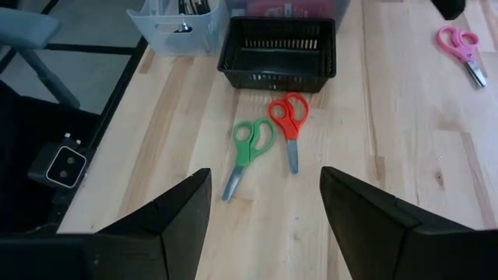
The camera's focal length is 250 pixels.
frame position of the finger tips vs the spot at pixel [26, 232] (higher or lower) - Higher
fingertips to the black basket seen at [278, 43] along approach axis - 0.341 meters
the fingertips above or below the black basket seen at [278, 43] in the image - Below
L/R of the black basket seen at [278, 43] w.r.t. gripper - Right
